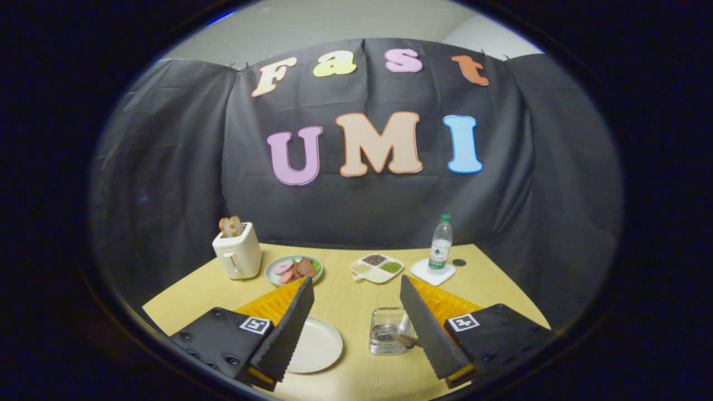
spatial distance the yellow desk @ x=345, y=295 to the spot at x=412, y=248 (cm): 47
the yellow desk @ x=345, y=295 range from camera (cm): 48
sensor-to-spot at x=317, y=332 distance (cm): 31
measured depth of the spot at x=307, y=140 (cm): 78
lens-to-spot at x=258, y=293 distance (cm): 46
